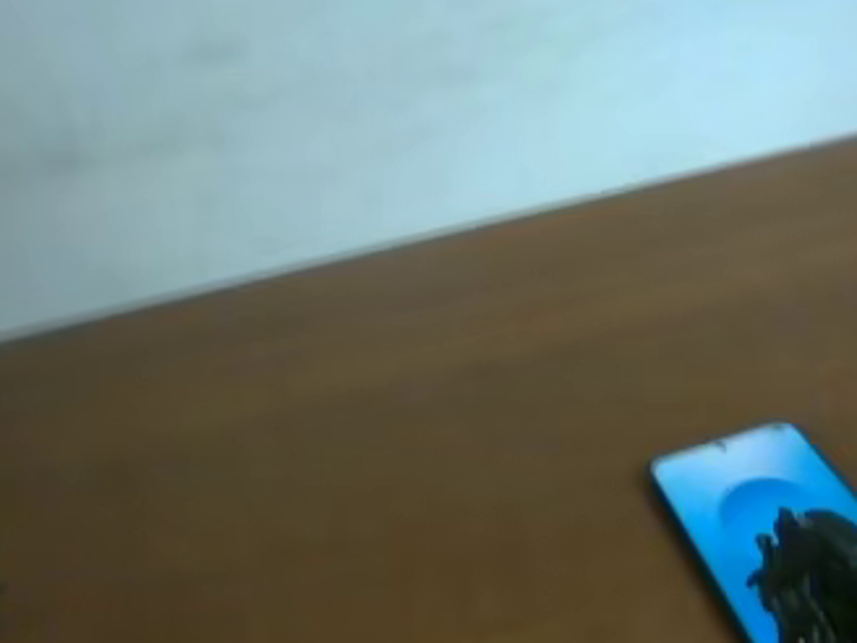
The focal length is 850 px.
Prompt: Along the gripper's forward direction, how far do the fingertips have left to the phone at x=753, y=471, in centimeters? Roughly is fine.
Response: ~23 cm

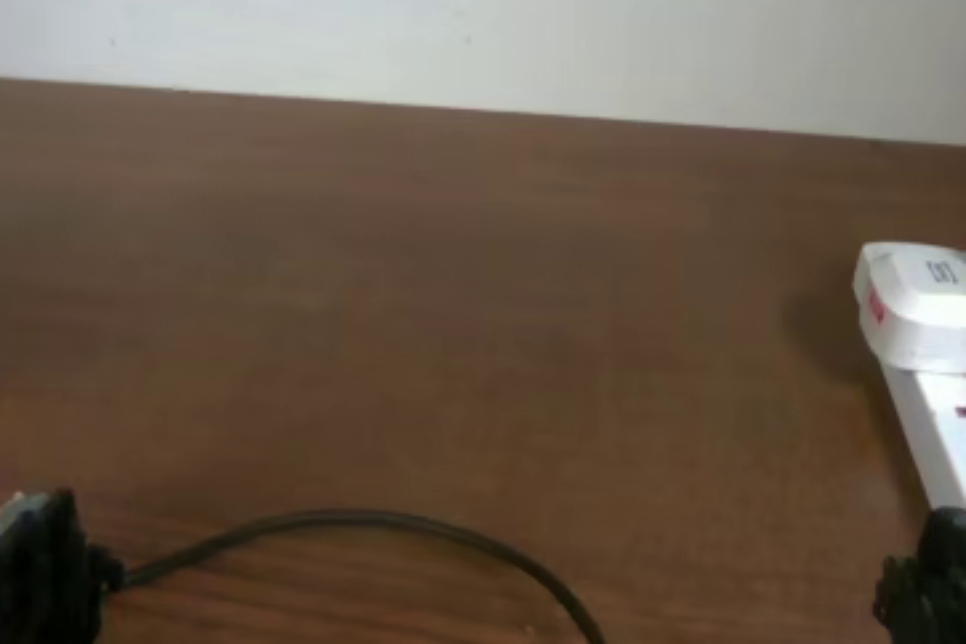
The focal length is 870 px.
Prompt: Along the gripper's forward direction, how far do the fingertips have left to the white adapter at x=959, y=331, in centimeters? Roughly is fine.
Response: ~22 cm

